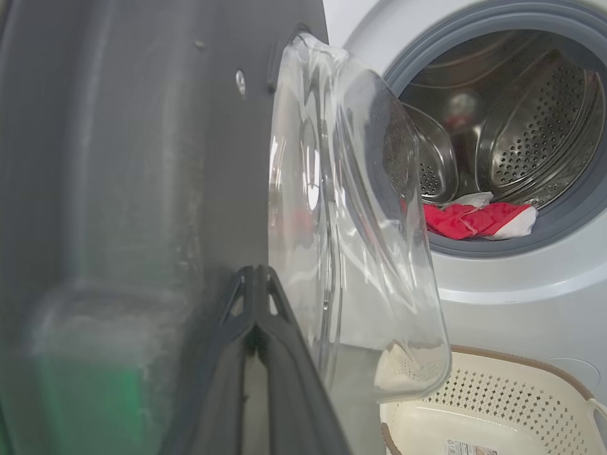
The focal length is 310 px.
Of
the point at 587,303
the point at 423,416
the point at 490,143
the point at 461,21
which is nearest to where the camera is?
the point at 461,21

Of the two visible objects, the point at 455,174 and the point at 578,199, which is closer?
the point at 578,199

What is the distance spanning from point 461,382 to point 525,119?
56.9cm

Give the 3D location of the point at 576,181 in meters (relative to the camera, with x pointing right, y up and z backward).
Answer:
(0.373, 0.063, -0.455)

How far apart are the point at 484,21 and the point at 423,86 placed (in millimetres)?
377

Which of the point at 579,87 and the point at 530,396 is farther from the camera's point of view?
the point at 579,87

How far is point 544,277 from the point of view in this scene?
19.68 inches

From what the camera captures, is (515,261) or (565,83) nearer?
(515,261)

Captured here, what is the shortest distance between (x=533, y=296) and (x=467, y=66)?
1.608 feet

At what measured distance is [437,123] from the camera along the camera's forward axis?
77.8 centimetres

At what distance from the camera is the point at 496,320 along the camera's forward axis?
538mm

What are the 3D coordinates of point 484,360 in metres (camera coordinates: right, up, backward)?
(0.308, -0.229, -0.548)

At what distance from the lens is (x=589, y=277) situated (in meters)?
0.471

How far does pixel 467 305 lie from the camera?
0.539 m

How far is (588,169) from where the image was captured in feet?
1.447

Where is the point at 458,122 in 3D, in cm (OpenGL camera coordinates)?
(35.4, 24.1, -76.0)

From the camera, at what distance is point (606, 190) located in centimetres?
42.4

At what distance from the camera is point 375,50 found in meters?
0.424

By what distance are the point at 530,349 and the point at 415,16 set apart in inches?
21.46

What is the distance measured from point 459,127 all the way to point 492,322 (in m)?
0.453

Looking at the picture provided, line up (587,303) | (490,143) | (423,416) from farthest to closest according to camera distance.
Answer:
1. (490,143)
2. (423,416)
3. (587,303)

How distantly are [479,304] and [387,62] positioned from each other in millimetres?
404

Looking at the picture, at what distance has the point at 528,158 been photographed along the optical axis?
75.7 cm
